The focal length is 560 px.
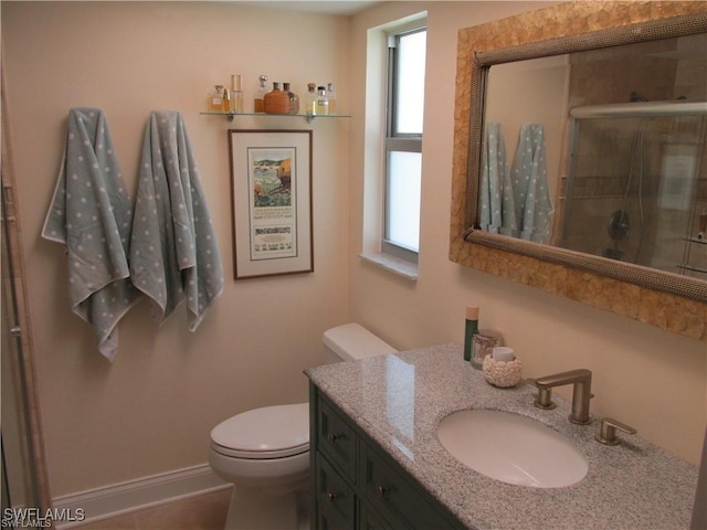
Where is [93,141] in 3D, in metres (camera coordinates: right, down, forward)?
(-1.00, -0.47, 2.16)

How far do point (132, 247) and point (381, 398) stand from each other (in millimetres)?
1224

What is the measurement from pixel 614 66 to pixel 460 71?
59 cm

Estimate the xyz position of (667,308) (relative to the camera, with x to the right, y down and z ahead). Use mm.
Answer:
(712, 99, 1279)

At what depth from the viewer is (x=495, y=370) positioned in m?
1.67

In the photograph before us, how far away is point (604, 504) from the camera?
1168mm

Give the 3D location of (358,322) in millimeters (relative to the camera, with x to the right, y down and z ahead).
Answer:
(24, 285, 2771)

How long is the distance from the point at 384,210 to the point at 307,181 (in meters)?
0.38

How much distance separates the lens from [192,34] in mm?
2293

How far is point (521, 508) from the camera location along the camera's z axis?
1.15m

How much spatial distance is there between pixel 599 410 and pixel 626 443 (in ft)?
0.46

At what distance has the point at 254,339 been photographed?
2680mm

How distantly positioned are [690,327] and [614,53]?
2.20ft

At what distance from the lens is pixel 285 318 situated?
108 inches

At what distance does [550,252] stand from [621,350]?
0.32m

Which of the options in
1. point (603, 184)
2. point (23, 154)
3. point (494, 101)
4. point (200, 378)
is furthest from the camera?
point (200, 378)

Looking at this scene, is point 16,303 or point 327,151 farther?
point 327,151

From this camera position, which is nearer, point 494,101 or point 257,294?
point 494,101

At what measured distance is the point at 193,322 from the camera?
96.0 inches

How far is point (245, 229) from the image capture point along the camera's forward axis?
8.35 ft

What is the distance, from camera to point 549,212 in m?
1.59

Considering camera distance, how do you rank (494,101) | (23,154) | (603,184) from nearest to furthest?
(603,184) < (494,101) < (23,154)
